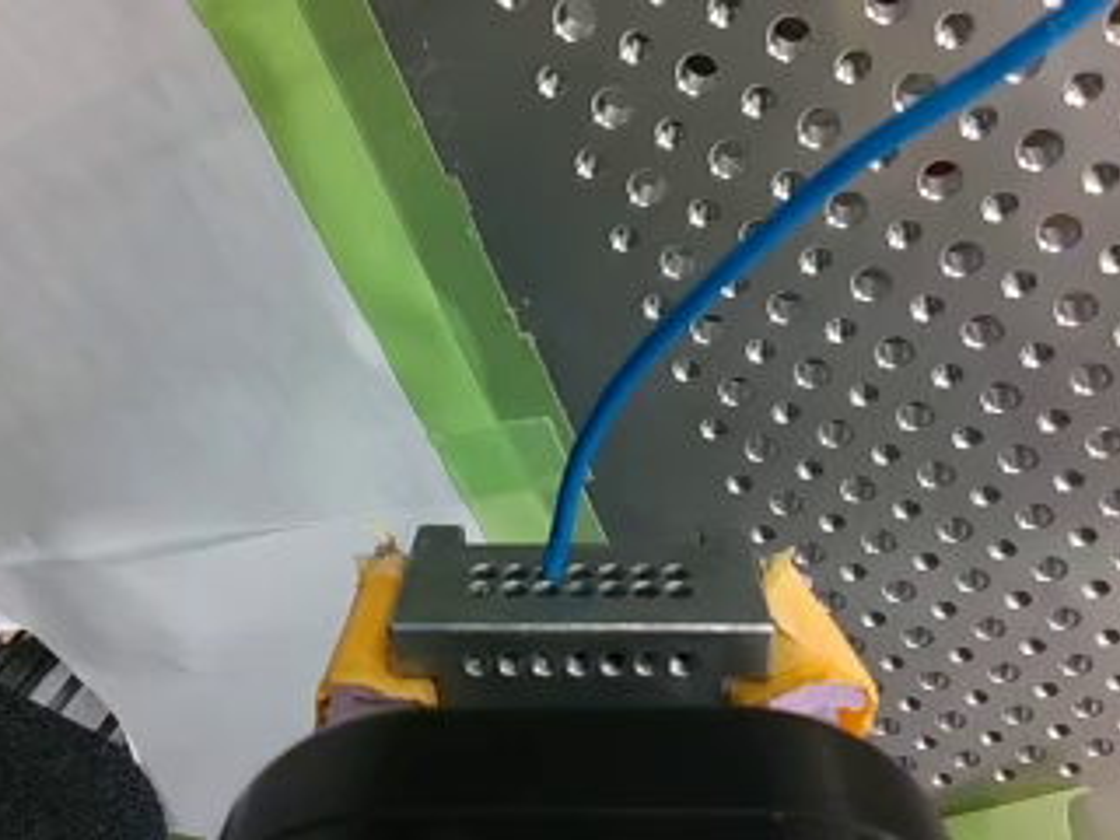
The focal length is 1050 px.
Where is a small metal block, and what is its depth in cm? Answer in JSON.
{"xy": [635, 635], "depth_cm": 10.9}
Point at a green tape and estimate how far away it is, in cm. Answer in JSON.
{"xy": [306, 54], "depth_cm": 24.2}
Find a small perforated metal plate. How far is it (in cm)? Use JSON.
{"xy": [974, 407], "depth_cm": 26.2}
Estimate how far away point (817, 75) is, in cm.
22.0
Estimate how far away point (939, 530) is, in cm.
29.0
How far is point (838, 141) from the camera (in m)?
0.227
